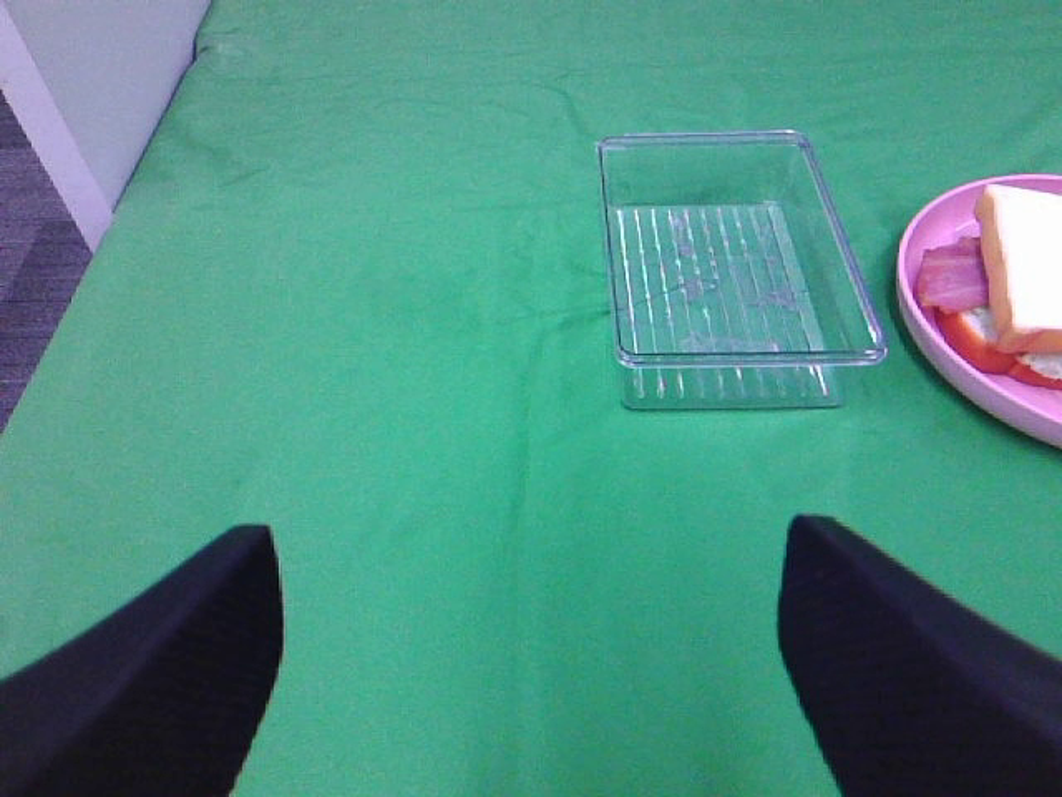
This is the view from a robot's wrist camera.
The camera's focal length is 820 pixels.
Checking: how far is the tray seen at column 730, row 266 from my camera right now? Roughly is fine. approx. 515 mm
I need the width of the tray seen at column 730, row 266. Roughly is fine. approx. 140 mm
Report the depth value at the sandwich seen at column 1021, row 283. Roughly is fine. approx. 427 mm
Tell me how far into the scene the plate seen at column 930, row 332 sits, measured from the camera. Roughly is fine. approx. 437 mm
